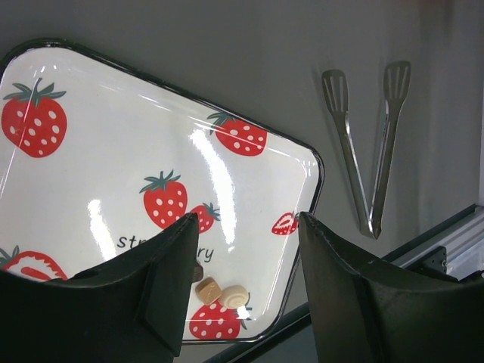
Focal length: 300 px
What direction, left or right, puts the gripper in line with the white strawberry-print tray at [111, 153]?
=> Left
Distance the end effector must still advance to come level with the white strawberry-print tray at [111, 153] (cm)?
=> Roughly 11.7 cm
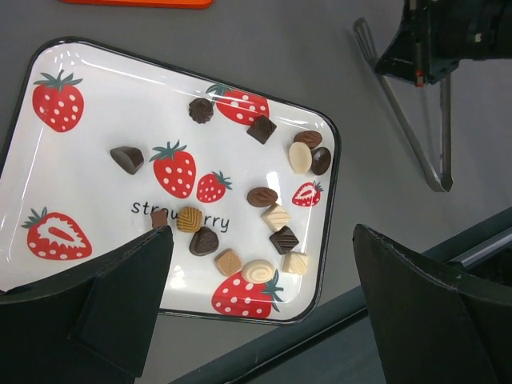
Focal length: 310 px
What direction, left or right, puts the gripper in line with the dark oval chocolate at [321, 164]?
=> Right
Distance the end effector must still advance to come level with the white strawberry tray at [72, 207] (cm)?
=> Roughly 10.8 cm
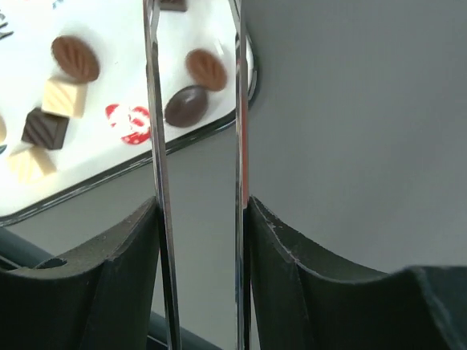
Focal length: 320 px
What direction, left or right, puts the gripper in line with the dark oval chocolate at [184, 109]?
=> Left
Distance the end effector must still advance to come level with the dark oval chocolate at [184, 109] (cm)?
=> Roughly 9.6 cm
